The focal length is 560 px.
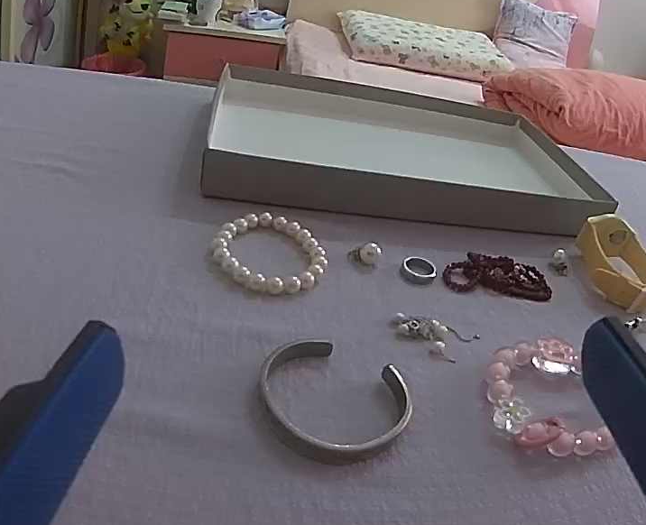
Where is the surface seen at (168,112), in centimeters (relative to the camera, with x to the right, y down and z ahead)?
(-14.1, -13.2, 47.3)

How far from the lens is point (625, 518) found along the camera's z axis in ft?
0.670

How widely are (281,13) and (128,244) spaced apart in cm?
215.0

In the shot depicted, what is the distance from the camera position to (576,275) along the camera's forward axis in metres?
0.373

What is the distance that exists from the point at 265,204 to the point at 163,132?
0.134 metres

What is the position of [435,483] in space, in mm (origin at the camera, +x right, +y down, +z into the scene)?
(45, 93, 215)

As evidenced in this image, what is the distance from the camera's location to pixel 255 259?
0.321 meters

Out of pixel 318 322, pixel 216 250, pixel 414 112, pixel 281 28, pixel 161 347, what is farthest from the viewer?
pixel 281 28

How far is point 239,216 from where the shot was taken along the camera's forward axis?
35.7 centimetres

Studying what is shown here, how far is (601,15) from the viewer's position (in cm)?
237.1

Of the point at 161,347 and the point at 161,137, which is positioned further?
the point at 161,137

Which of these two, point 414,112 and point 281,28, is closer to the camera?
point 414,112

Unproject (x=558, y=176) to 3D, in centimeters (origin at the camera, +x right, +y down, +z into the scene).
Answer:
(22.5, -7.8, 49.3)

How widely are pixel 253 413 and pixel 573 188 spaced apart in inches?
14.80

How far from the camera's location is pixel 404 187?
0.375m

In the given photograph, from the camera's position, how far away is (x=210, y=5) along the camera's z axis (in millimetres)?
1931

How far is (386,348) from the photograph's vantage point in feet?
0.918

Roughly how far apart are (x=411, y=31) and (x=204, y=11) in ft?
2.690

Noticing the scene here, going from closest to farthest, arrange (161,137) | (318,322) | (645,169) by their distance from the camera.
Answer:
1. (318,322)
2. (161,137)
3. (645,169)

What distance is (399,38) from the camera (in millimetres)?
1923

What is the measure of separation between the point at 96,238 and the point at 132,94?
0.246m

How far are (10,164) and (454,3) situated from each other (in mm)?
2279

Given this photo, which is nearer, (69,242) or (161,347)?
(161,347)
